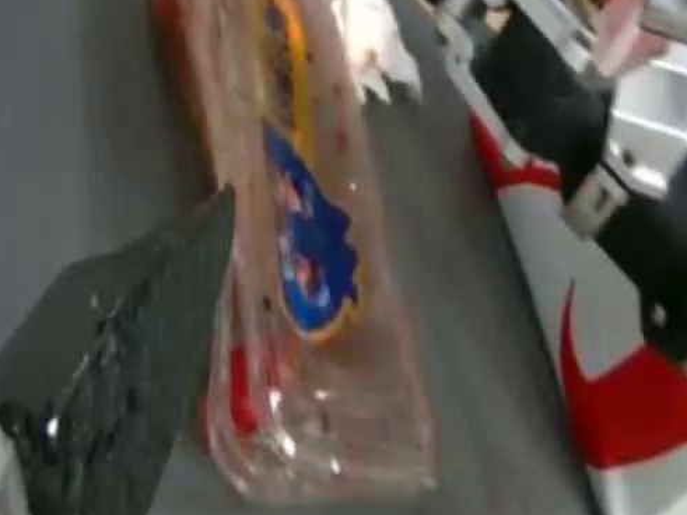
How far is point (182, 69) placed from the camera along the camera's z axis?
0.288m

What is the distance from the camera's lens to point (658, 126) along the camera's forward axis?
0.712 ft

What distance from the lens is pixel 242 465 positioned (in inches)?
8.24

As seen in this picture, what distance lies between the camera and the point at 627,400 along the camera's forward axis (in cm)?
40.1

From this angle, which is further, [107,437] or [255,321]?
[255,321]

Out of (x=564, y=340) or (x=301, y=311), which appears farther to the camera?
(x=564, y=340)

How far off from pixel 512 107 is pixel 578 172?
0.031 m

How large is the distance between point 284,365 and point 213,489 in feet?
0.137

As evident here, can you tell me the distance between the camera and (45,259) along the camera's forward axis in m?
0.221

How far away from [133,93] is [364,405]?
0.129 meters

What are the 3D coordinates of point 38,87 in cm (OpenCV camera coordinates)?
(-10.2, -4.4, 24.5)

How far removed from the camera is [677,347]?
8.95 inches

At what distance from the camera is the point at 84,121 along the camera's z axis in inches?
10.01

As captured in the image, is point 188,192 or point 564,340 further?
point 564,340

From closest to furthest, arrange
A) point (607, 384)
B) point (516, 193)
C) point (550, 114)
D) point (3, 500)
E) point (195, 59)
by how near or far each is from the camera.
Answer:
1. point (3, 500)
2. point (550, 114)
3. point (195, 59)
4. point (607, 384)
5. point (516, 193)

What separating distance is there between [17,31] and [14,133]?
0.111 ft

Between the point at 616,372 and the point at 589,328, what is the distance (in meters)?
0.030

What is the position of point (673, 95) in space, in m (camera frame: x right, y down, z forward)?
(0.112, -0.041, 0.217)

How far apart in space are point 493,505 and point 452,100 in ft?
0.957

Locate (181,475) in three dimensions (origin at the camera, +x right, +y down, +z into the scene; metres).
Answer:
(-0.050, 0.051, 0.227)

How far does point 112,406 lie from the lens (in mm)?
91

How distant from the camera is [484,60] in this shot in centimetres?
22.7

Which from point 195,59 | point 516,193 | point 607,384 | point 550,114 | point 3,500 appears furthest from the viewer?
point 516,193
